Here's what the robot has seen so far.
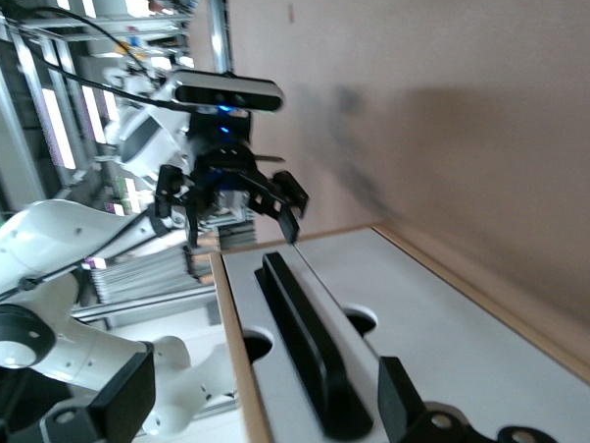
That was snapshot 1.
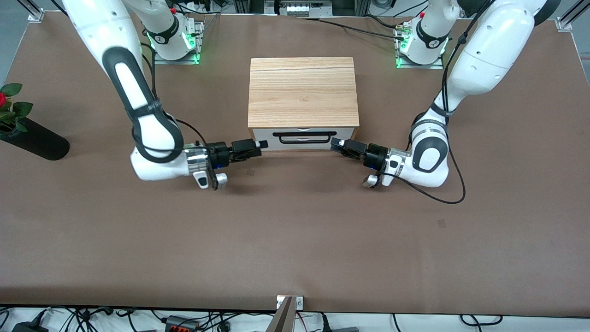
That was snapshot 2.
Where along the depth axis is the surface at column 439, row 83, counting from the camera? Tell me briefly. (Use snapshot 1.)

It's 30.9 centimeters away.

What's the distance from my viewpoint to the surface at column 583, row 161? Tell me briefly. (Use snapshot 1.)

20.7 centimeters or so.

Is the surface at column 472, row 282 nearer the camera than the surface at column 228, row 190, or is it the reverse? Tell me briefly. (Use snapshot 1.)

The surface at column 472, row 282, by the look of it.

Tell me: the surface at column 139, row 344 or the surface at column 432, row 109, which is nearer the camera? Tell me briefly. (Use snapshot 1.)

The surface at column 432, row 109 is closer to the camera.

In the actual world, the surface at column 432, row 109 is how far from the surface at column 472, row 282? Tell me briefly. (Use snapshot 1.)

About 14.9 centimeters, straight-line.

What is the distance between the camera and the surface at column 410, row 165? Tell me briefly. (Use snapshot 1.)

37.2 centimeters from the camera.

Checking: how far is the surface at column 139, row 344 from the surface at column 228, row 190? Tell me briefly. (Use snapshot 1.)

59.2 centimeters

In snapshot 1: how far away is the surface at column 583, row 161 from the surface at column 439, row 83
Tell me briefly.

roughly 13.6 centimeters

